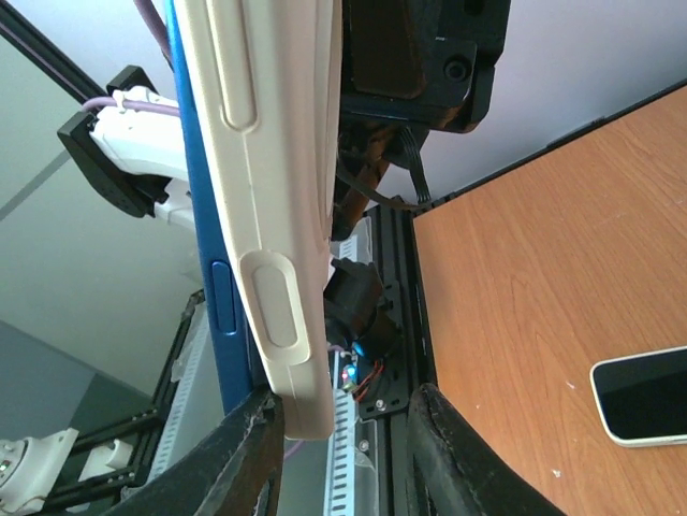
hey which is further back, point (551, 269) or point (117, 118)
=> point (551, 269)
Give me the range from the camera to point (560, 205).
=> roughly 53.9 centimetres
Determine whether point (114, 45) or point (493, 404) is closer to the camera.
=> point (493, 404)
Which is nearest the camera out of point (33, 248) and point (509, 388)?
=> point (509, 388)
Straight-line distance, point (493, 404) to point (551, 269)?
=> roughly 17.4 centimetres
I want to know how far point (114, 45) is from point (560, 205).
=> roughly 66.2 centimetres
